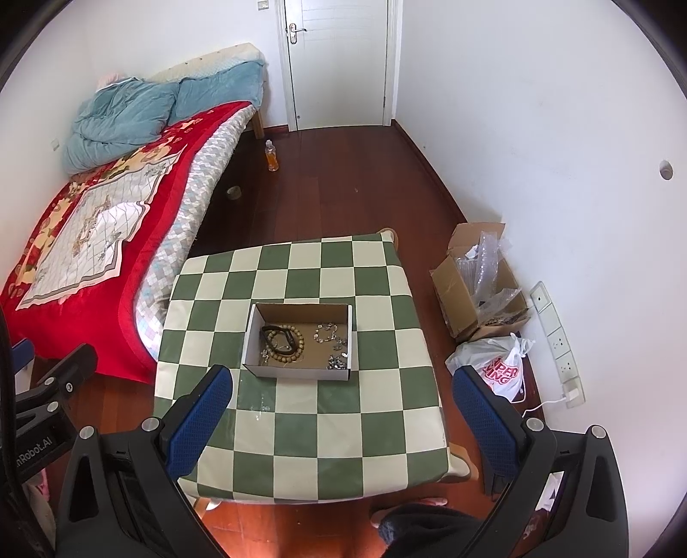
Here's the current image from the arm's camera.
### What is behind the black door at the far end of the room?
The door at the far end is white, not black, and it's closed, so what's behind it can't be seen.

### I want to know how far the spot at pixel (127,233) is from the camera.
Approx. 0.644 meters.

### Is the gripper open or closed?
Open

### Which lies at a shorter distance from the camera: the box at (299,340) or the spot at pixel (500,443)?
The spot at pixel (500,443).

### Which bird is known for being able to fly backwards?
The hummingbird

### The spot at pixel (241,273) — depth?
Approx. 0.589 meters.

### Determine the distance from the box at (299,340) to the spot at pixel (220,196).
Approx. 1.416 meters.

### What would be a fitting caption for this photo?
Robot arms at a checkered table in a bedroom

